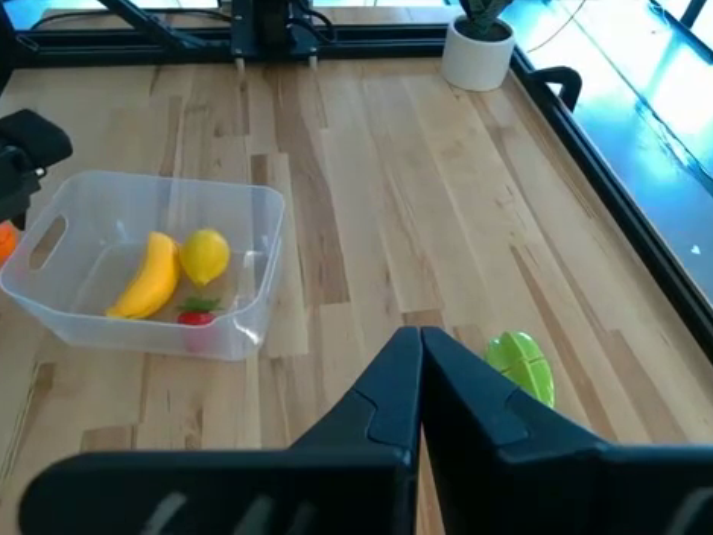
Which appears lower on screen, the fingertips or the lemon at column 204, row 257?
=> the fingertips
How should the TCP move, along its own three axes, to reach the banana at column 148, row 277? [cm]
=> left by 20.7 centimeters, down by 10.6 centimeters, forward by 30.0 centimeters
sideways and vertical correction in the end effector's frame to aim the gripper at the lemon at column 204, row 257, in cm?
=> left by 16.2 centimeters, down by 9.4 centimeters
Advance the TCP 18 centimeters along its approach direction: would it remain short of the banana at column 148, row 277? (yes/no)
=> yes
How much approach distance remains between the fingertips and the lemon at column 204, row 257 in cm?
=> 31.8 centimeters
